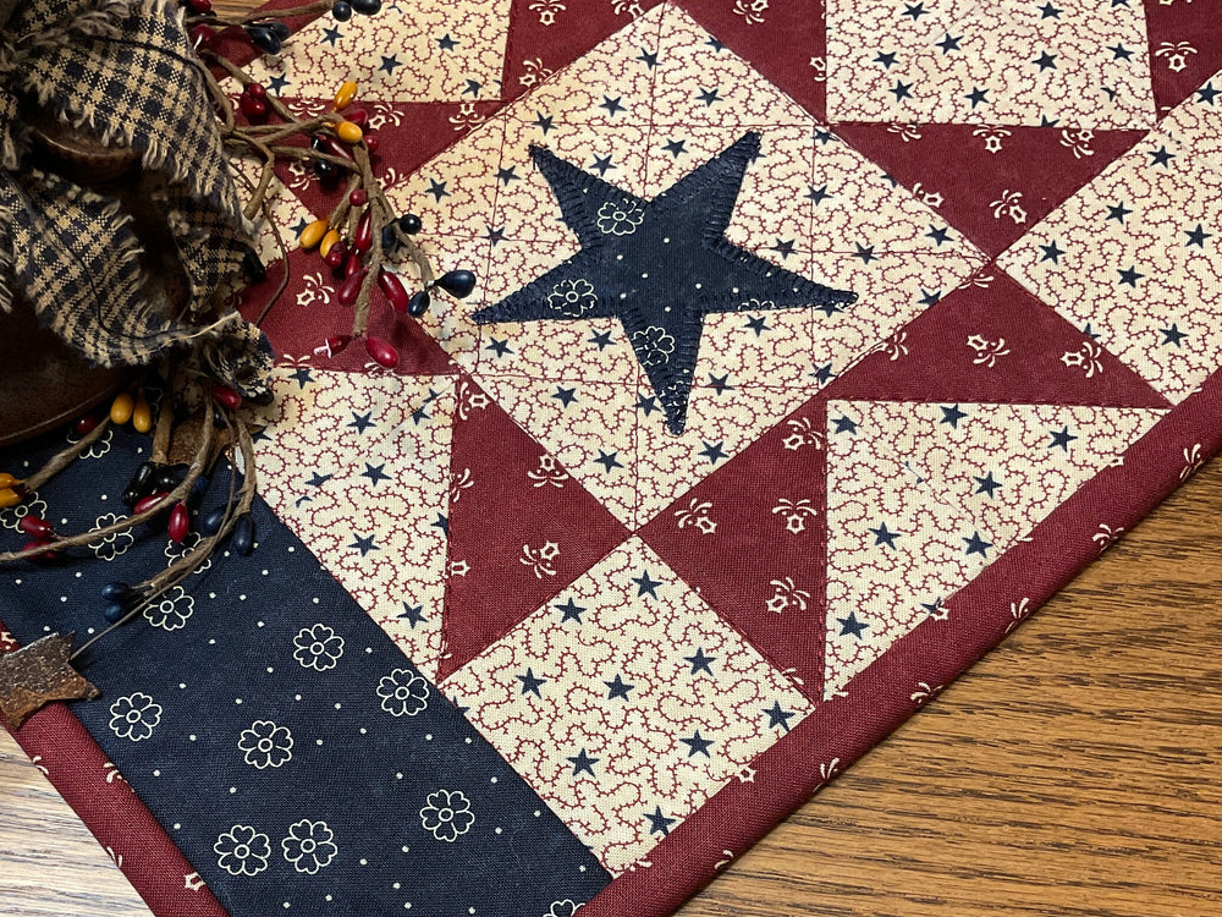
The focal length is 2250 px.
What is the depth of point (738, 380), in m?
0.470
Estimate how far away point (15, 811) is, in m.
0.442
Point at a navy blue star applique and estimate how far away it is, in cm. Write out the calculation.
Location: (659, 267)
Endpoints: (475, 313), (853, 295)
Size in the image = sqrt((853 - 475)**2 + (313 - 295)**2) = 378 px
Physical size ~ 8.1 cm
Depth = focal length * physical size / size in the image = 2250 * 8.1 / 378 = 48.2 cm
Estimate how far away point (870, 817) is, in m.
0.429
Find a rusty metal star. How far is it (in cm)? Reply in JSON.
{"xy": [32, 677], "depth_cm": 44.6}
